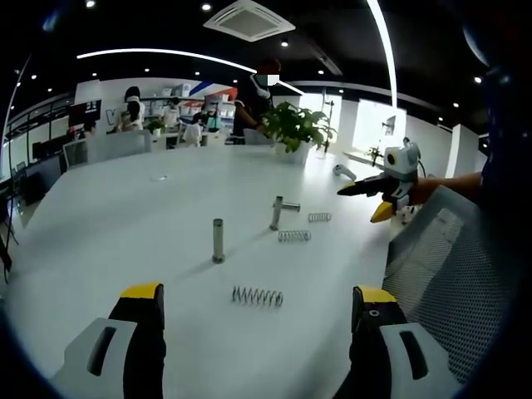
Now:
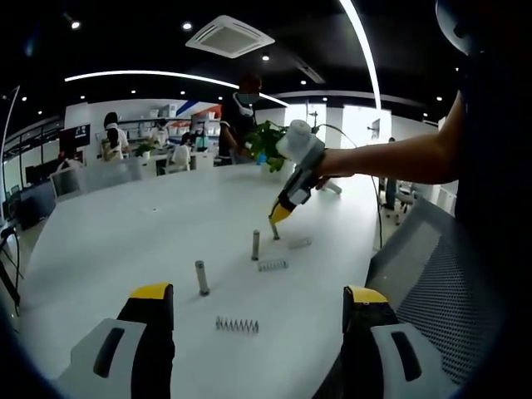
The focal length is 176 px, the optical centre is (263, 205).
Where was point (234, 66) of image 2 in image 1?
[252, 49]
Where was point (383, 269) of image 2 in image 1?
[403, 253]
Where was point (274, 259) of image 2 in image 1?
[296, 230]
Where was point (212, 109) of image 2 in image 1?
[226, 91]
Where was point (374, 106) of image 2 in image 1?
[390, 104]
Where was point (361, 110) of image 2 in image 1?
[376, 106]
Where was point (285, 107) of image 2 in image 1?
[300, 95]
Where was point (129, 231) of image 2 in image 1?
[137, 196]
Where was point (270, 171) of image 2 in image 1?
[286, 151]
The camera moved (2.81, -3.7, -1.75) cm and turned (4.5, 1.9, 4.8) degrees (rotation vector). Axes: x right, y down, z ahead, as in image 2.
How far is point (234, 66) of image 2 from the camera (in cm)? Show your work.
Match in image 1: (252, 49)
Lens distortion: too large to triangulate
Estimated depth: about 335.1 cm
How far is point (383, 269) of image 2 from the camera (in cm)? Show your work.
Match in image 1: (403, 253)
Lens distortion: too large to triangulate
Estimated depth: about 25.6 cm
